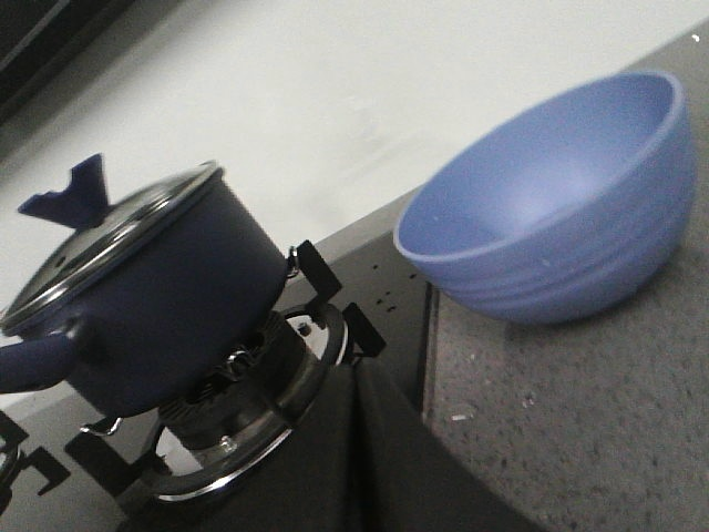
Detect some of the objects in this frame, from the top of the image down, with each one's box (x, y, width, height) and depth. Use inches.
1. blue plastic bowl: [394, 72, 302, 251]; 8.0 in
2. dark blue cooking pot: [0, 155, 287, 262]; 11.5 in

